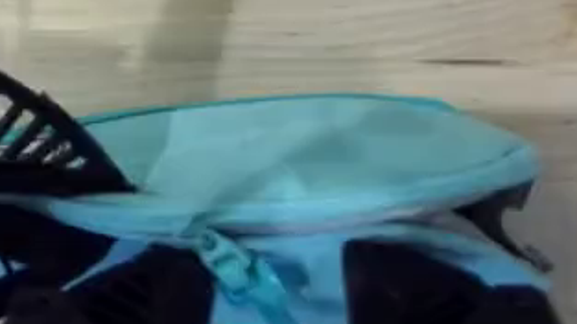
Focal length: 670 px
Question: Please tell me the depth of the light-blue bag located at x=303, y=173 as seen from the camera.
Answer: About 213mm

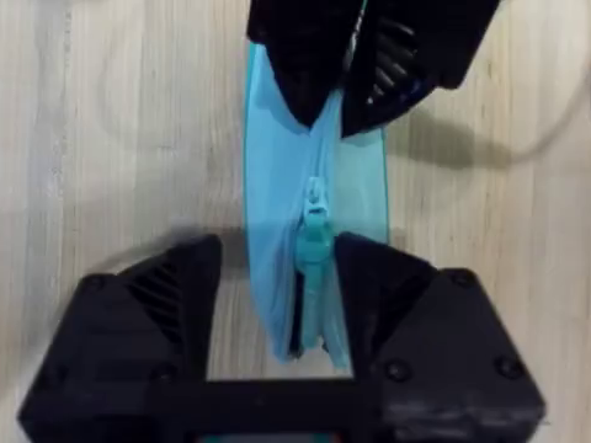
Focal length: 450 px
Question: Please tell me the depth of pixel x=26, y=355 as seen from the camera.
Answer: About 286mm

